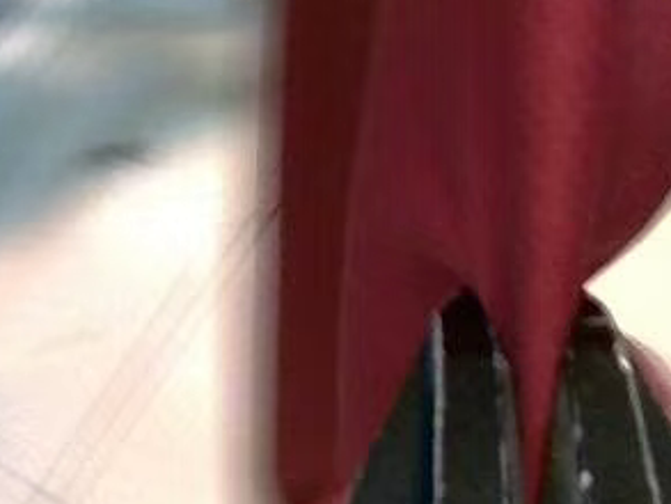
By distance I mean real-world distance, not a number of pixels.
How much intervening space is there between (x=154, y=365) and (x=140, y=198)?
6.61 inches

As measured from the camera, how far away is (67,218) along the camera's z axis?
3.083ft

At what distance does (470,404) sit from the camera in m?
0.079

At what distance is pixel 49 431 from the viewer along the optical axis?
872mm

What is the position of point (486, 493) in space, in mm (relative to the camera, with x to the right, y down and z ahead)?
(12, 19, 74)

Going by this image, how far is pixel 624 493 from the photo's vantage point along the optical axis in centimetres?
7.2

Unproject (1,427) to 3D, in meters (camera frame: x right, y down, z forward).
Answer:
(-0.290, 0.152, 0.876)

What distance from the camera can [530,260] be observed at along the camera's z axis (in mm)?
81

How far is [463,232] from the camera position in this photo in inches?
3.79

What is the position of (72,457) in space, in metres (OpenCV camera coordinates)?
(-0.226, 0.177, 0.863)

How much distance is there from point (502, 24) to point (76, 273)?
2.880 feet

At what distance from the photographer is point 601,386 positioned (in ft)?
0.255

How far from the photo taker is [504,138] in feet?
0.273

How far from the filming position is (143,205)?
3.088 feet
